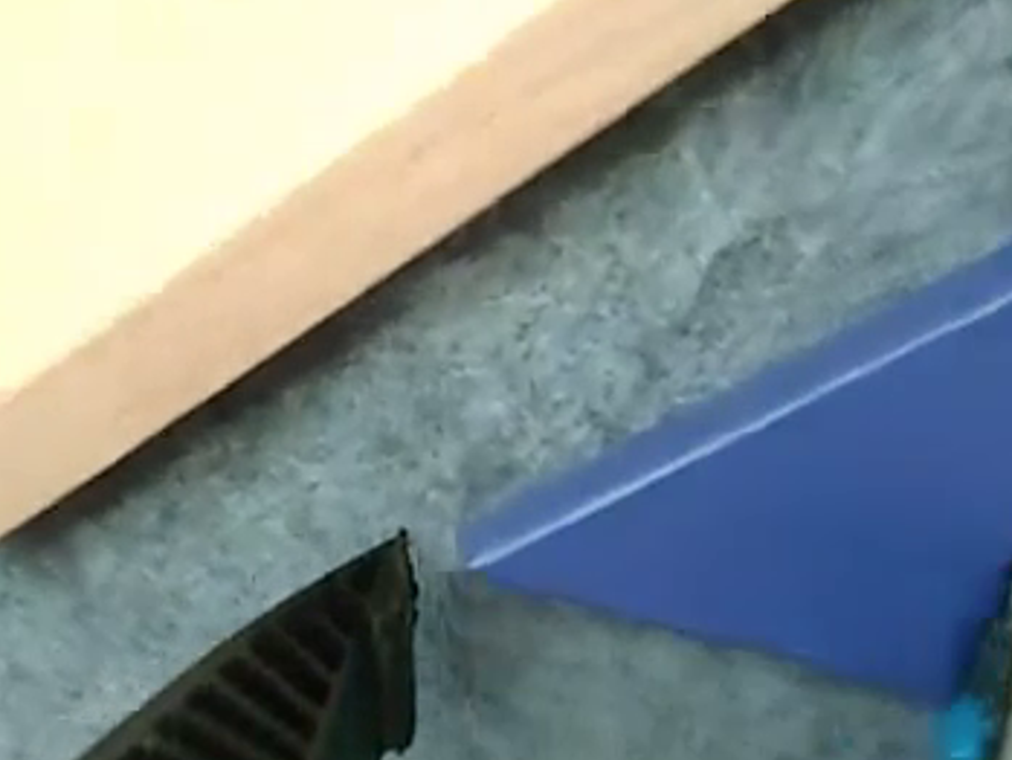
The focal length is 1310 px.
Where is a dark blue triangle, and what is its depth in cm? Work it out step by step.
Pixel: (865, 491)
Opposite edges: (796, 354), (959, 672)
Span in pixels = sqrt((959 - 796)^2 + (672 - 354)^2) = 357 px
Physical span: about 3.2 cm
Distance = focal length * physical span / span in pixels = 1310 * 3.2 / 357 = 11.7 cm
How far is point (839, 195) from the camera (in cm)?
11.1
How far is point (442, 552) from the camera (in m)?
0.12
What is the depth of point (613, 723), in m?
0.13
